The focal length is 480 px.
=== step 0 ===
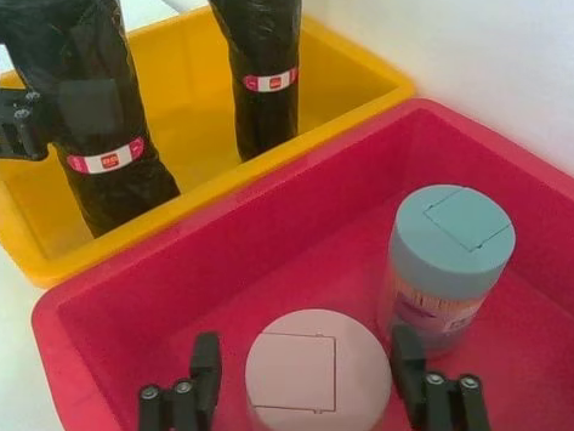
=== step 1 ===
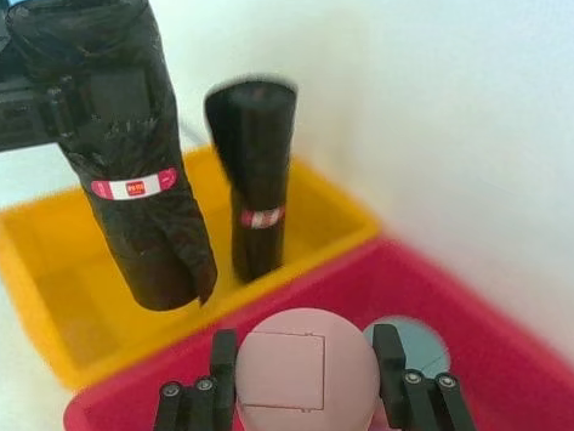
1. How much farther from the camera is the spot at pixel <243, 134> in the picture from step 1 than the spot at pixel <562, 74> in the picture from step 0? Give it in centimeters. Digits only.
6.9
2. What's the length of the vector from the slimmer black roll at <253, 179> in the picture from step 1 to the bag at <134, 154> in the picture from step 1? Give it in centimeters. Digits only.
13.2
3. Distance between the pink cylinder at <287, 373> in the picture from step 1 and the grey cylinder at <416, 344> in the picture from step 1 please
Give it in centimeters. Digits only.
12.6
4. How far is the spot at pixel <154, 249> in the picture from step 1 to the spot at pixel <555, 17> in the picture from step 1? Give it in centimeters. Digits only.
22.3
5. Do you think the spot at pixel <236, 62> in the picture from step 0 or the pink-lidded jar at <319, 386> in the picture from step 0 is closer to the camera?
pink-lidded jar at <319, 386> in the picture from step 0
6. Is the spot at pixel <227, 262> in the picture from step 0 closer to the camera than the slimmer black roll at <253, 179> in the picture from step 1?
yes
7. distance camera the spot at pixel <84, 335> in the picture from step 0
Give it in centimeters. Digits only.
20.4
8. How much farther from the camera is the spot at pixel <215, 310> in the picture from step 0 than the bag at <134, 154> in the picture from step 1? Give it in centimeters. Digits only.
6.4
